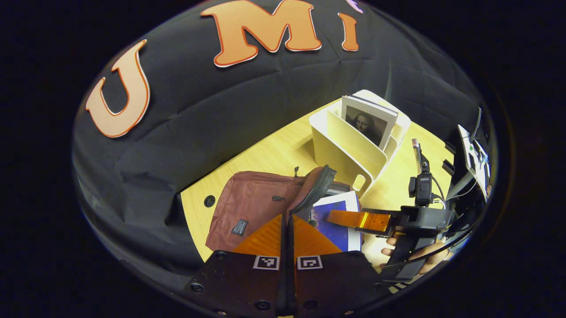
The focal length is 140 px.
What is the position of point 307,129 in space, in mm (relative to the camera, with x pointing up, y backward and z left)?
(165, -609, -113)

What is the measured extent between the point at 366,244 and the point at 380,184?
0.710ft

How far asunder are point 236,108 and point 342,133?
1.098ft

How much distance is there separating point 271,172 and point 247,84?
1.120ft

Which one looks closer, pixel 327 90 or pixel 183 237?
pixel 183 237

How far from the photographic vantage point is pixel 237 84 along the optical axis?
0.324 m

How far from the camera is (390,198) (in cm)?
32.8

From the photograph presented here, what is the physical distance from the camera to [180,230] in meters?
0.411

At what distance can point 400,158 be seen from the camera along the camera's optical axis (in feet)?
1.319

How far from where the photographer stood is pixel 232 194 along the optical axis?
354 millimetres

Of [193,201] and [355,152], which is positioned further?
[193,201]

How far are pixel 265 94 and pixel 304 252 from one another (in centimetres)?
46.7

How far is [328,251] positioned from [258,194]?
11.57 inches

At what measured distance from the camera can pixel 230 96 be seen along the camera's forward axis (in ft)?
1.125

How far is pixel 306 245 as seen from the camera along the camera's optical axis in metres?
0.084

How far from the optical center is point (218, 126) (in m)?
0.398

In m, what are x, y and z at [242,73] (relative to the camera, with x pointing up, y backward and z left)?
(0.276, -0.305, 0.107)

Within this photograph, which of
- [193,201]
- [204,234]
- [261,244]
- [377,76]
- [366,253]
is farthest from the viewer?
[377,76]

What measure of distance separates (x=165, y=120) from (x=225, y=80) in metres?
0.205

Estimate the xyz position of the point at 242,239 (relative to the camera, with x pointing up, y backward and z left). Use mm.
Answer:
(-213, -285, 95)

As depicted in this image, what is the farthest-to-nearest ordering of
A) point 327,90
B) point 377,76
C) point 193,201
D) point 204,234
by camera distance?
point 377,76 → point 327,90 → point 193,201 → point 204,234

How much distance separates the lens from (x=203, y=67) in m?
0.229

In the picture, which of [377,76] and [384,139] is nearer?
[384,139]
